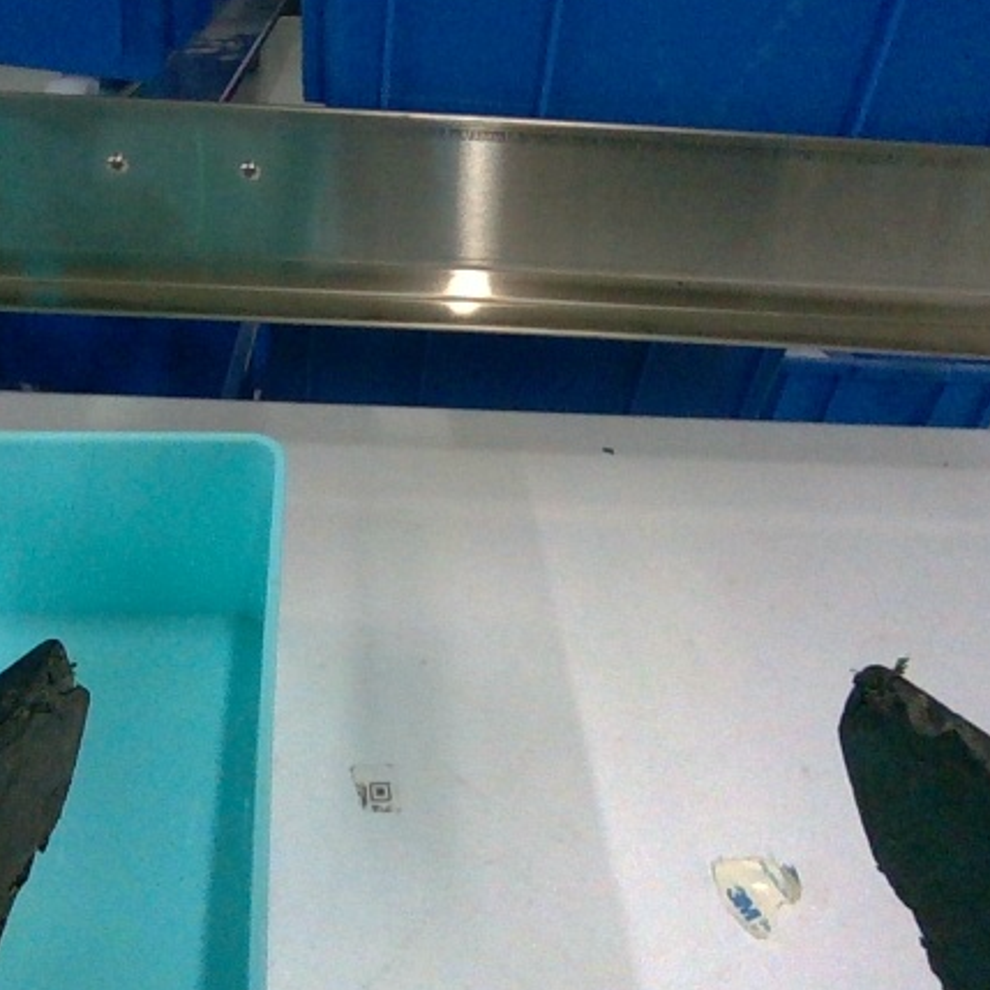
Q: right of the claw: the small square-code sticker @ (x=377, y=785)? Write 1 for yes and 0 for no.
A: 0
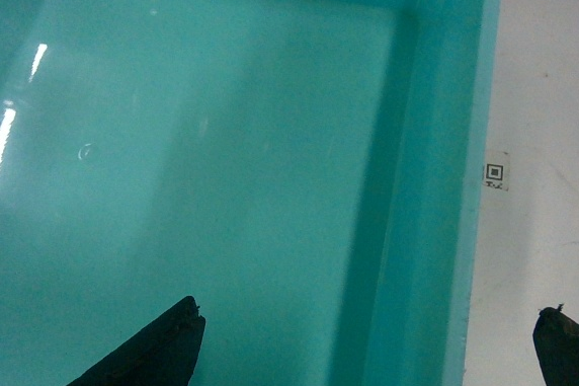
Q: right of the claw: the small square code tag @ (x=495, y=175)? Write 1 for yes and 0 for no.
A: 1
